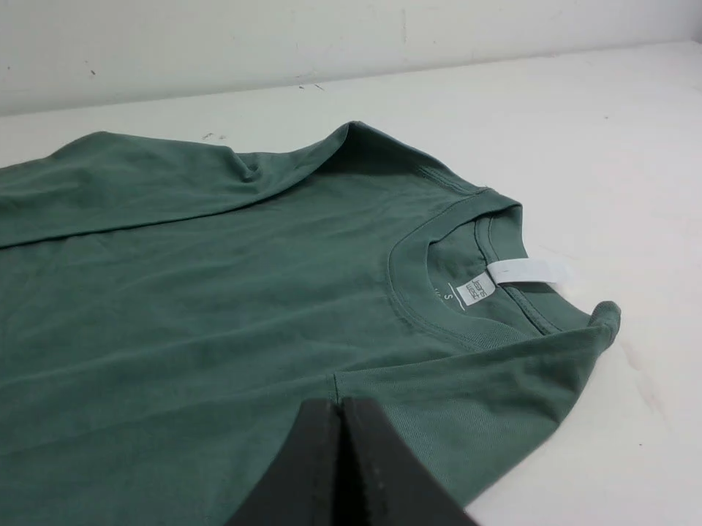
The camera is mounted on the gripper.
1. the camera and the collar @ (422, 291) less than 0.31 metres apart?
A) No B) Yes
A
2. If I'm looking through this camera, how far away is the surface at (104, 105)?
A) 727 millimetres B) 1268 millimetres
A
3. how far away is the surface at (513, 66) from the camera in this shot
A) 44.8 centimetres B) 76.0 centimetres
B
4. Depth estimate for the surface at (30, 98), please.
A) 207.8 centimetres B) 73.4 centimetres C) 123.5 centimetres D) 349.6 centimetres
B
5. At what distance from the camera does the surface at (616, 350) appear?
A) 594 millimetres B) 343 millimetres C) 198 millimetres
B
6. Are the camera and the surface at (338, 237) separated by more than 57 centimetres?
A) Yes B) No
B
